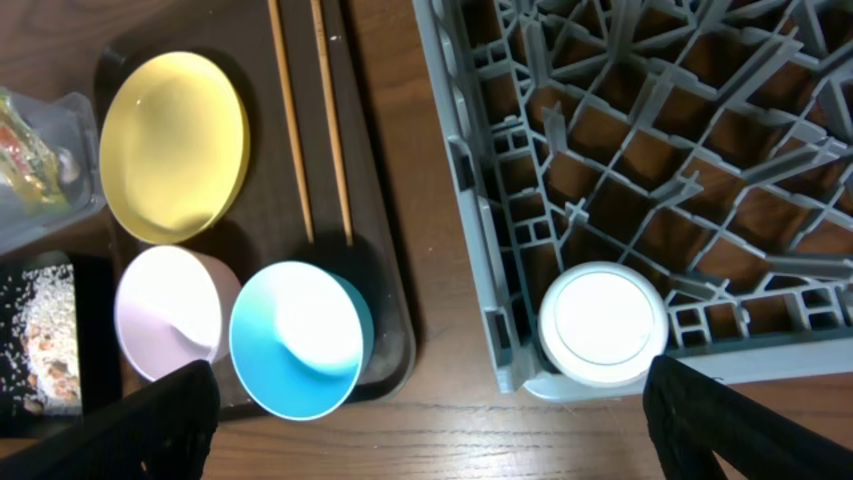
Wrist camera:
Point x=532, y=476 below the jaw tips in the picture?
Yes.
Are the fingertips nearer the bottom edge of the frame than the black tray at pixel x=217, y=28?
Yes.
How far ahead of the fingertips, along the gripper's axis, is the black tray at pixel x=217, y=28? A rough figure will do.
39 cm.
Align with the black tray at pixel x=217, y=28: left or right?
Left.
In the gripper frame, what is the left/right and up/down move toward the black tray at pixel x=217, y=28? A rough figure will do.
20 cm left, 8 cm up.
